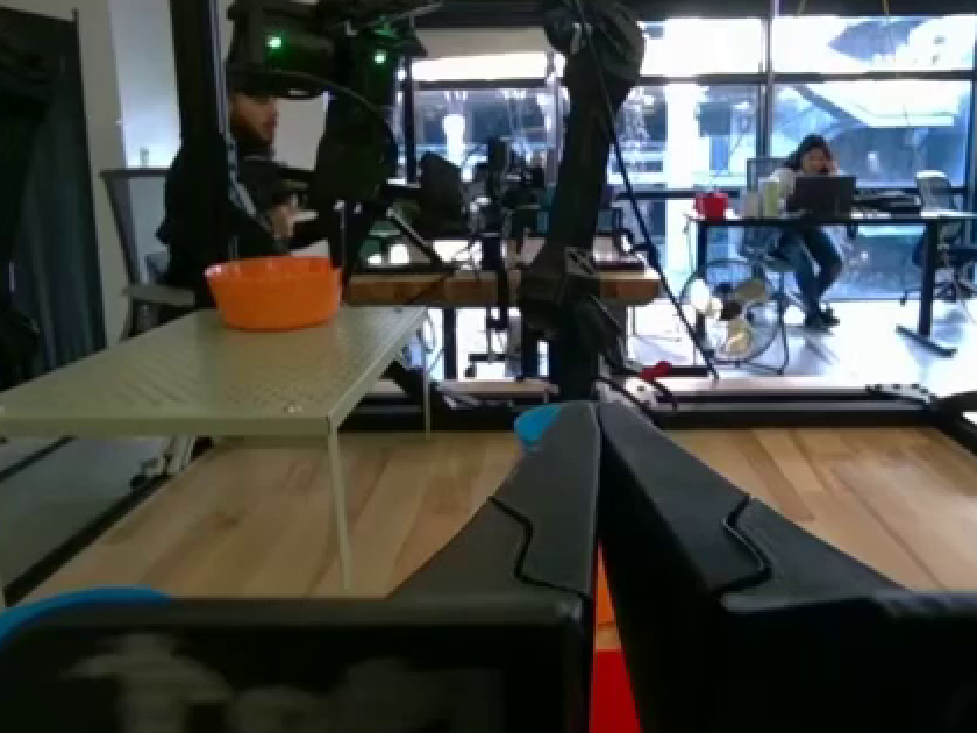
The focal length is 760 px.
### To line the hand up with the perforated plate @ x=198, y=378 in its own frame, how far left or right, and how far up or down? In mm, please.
228 mm left; 151 mm down

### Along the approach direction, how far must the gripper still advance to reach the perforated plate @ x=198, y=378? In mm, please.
342 mm

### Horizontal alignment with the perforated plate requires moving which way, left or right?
Left

